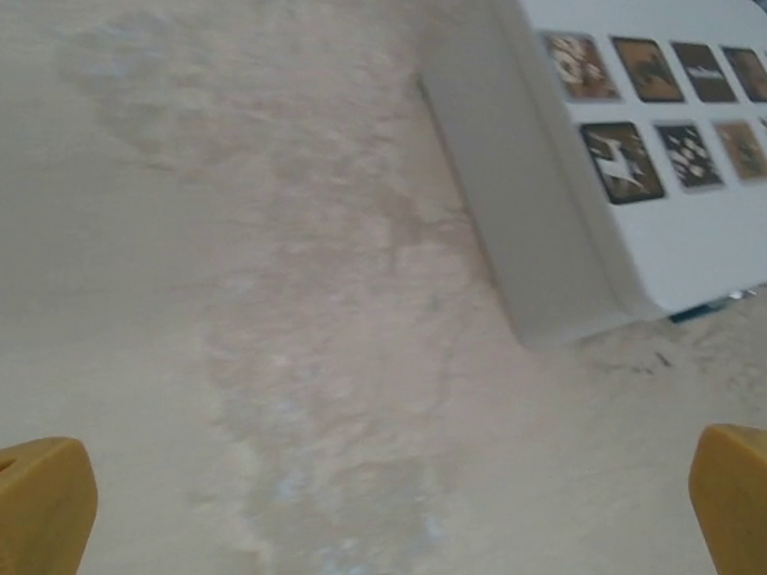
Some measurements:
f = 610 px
Would lining up on the box at (696,226) mean heading right? yes
How far forward of the tool tip is the box at (696,226), along the tool axis? Report lengths in centimeters. The box at (696,226): 17.3 centimetres.
